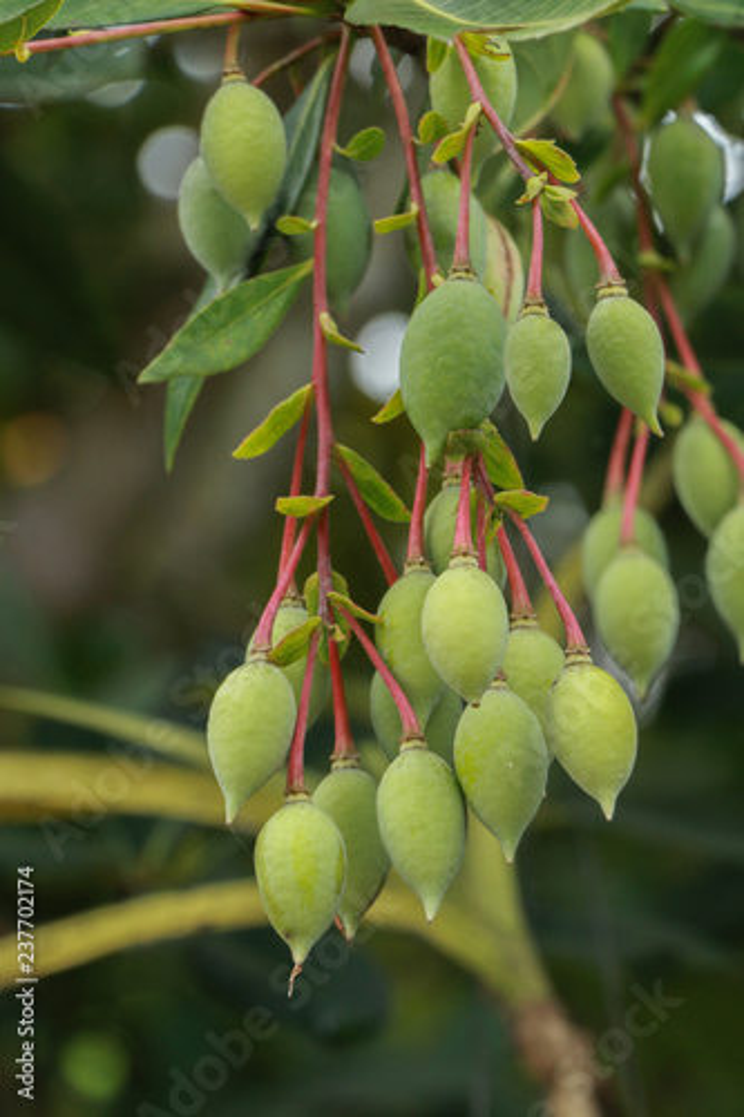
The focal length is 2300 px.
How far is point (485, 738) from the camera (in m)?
0.411
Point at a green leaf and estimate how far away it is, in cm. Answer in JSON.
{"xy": [229, 327], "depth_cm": 48.2}
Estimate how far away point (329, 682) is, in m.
0.452
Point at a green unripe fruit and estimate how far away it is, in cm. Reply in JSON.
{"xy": [452, 363], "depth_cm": 40.8}
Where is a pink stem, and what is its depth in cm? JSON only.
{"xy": [318, 318], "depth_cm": 46.5}
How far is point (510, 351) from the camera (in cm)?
42.7
